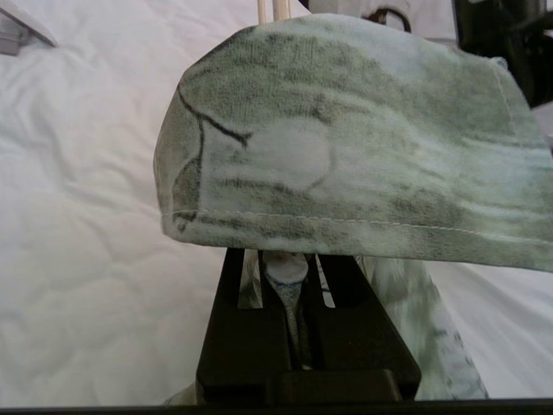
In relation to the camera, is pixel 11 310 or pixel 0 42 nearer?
pixel 11 310

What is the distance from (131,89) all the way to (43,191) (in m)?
0.19

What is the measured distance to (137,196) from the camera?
1.314ft

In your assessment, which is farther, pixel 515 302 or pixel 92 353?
pixel 515 302

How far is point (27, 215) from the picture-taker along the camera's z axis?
35.7 centimetres

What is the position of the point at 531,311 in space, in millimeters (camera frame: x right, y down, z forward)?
(300, 123, 465)

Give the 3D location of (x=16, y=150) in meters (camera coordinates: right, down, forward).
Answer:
(-0.296, -0.065, 0.400)

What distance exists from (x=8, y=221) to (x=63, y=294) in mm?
99

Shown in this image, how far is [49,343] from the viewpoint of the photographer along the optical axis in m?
0.30

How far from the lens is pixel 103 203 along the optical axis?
38.6 centimetres

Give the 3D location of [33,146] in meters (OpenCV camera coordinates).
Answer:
(-0.281, -0.071, 0.407)

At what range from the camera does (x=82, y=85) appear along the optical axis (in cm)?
47.8

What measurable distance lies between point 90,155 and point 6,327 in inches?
7.92

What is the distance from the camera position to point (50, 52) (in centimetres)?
50.3

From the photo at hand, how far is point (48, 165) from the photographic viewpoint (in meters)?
0.40

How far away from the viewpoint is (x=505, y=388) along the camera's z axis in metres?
0.40

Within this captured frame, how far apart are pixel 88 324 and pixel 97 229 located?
9.7 centimetres

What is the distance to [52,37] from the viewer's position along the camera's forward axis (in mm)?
510

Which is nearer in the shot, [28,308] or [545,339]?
[28,308]

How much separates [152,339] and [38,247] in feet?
0.48

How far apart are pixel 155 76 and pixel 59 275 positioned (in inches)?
12.14
